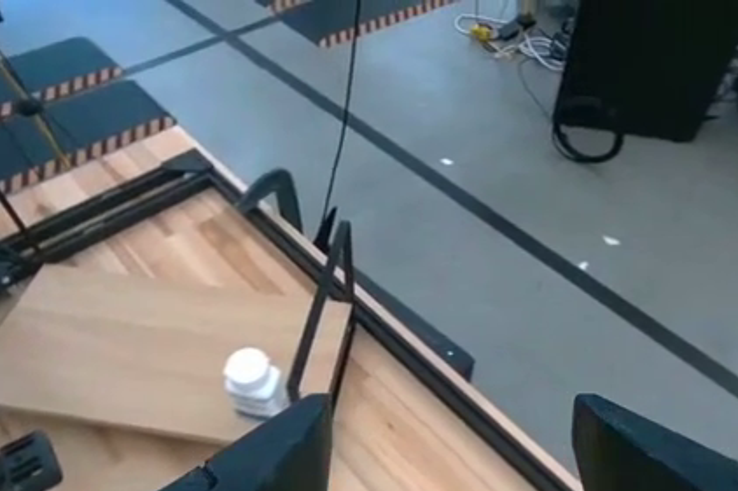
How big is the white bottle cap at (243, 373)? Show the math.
Real span: about 4.2 cm
Endpoints: (232, 385), (264, 353)
Apparent span = sqrt((264 - 232)^2 + (385 - 353)^2) = 45 px
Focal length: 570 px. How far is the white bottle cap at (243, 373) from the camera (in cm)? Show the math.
Depth = focal length * real span / apparent span = 570 * 4.2 / 45 = 53.2 cm
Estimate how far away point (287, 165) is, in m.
2.29
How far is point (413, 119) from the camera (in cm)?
249.8
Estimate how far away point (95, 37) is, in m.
2.85
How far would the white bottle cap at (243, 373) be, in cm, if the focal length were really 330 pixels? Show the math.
Depth = focal length * real span / apparent span = 330 * 4.2 / 45 = 30.8 cm
